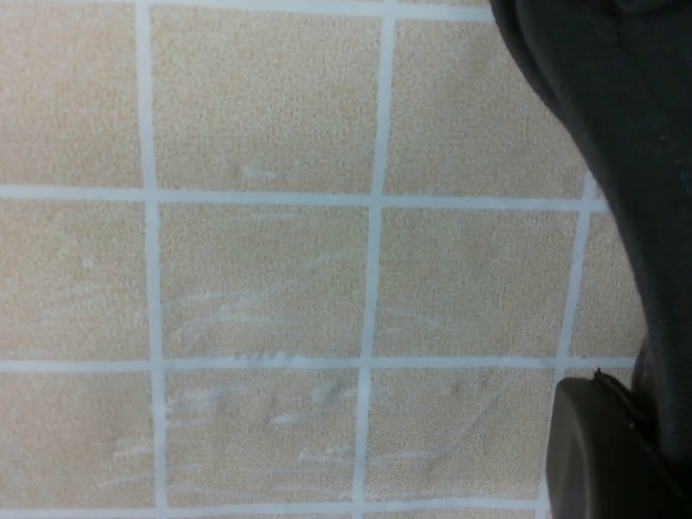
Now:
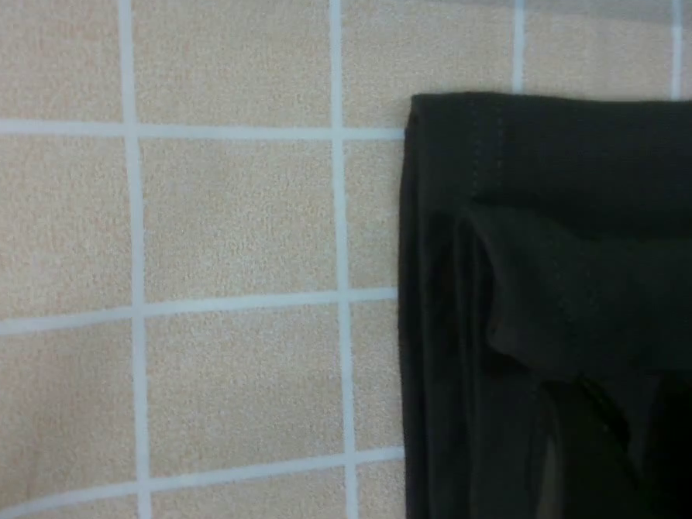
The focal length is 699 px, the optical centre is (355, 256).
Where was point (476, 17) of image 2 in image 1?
out of view
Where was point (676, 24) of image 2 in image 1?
out of view
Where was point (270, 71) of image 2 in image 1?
out of view
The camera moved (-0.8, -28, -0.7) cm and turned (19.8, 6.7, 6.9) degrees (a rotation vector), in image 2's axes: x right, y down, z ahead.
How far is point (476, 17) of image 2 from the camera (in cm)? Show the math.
Same point in image 1: out of view, so can't triangulate
Estimated depth ≈ 17.7 cm
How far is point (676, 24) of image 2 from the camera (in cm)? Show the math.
Same point in image 1: out of view, so can't triangulate
Estimated depth ≈ 19.8 cm
